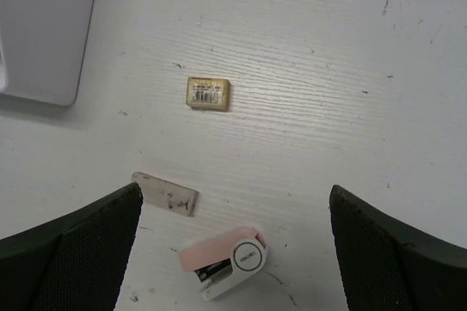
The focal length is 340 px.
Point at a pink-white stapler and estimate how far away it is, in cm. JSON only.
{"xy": [226, 259], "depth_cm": 24.9}
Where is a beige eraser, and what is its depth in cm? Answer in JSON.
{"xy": [207, 94], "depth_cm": 26.2}
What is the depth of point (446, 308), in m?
0.062
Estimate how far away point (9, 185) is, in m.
0.296
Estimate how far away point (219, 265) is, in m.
0.250
